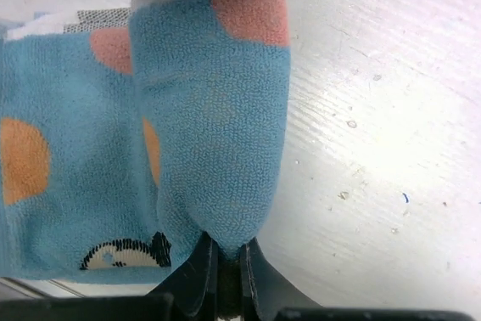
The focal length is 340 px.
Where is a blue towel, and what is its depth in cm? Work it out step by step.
Position in the image: (123, 129)
Endpoints: (126, 8), (126, 283)
Span in pixels = 283 - 8 = 275 px
Physical span ~ 13.4 cm
Distance = focal length * physical span / span in pixels = 340 * 13.4 / 275 = 16.6 cm
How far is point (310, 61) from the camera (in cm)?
16.4
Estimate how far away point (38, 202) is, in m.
0.16
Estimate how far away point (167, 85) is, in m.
0.14
